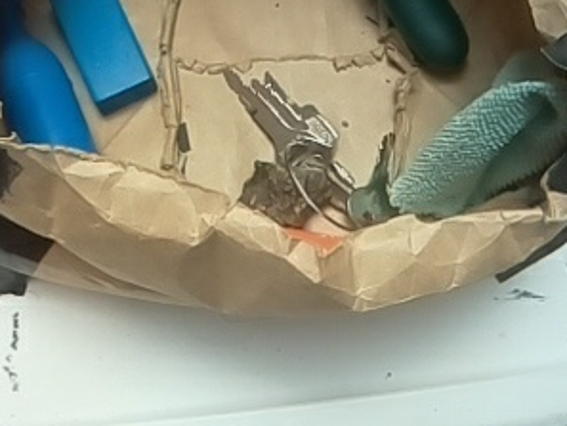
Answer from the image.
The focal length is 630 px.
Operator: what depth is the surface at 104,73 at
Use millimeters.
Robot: Measured from the camera, the surface at 104,73 is 294 mm away.
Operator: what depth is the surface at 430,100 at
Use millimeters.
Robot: Measured from the camera, the surface at 430,100 is 309 mm away.
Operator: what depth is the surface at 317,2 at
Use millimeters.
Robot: Measured from the camera, the surface at 317,2 is 318 mm away.
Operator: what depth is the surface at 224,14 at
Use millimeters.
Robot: Measured from the camera, the surface at 224,14 is 315 mm away.
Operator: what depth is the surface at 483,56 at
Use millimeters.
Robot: Measured from the camera, the surface at 483,56 is 304 mm away.
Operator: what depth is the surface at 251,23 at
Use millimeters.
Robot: Measured from the camera, the surface at 251,23 is 315 mm away.
